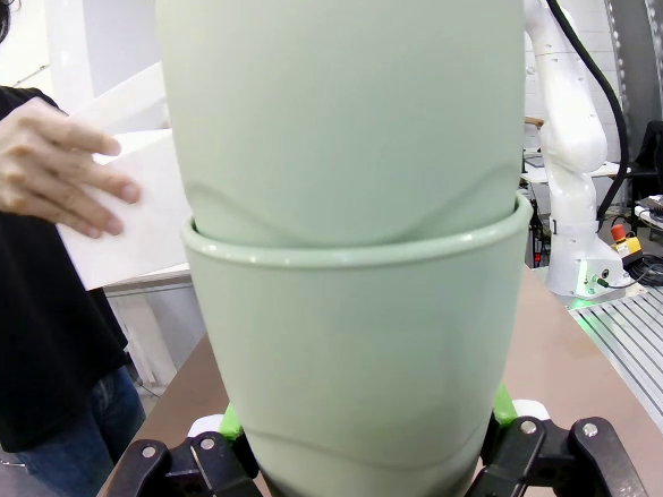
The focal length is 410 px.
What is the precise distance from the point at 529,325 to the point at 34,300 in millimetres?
724

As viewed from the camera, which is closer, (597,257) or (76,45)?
(597,257)

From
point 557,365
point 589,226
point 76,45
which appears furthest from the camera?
point 76,45

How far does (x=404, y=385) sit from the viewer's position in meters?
0.073

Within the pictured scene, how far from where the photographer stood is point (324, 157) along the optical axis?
6.0cm

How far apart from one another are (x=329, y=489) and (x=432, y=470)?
25mm

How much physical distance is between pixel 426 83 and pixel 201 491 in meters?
0.106

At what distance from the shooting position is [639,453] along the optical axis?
0.274m

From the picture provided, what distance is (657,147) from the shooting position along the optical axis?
6.556 ft

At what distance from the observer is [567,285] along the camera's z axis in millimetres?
825

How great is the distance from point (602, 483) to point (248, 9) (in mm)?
111

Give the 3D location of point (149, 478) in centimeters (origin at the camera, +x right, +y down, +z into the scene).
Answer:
(-4.3, 5.4, 8.0)

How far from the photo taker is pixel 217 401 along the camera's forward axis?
0.506m

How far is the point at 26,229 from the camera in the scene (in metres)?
0.496

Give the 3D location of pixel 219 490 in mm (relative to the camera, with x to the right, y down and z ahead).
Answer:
(-26, 56, 81)

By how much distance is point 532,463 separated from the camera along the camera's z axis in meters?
0.080

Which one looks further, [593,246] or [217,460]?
[593,246]

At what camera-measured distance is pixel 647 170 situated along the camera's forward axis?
2.158m

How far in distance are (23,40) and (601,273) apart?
323.1 centimetres

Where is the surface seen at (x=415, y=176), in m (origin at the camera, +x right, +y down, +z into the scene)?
(0.013, -0.011, 0.061)

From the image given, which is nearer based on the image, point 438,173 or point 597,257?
point 438,173

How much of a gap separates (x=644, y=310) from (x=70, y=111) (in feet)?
7.655

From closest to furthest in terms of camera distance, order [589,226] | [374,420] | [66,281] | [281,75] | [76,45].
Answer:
1. [281,75]
2. [374,420]
3. [66,281]
4. [589,226]
5. [76,45]
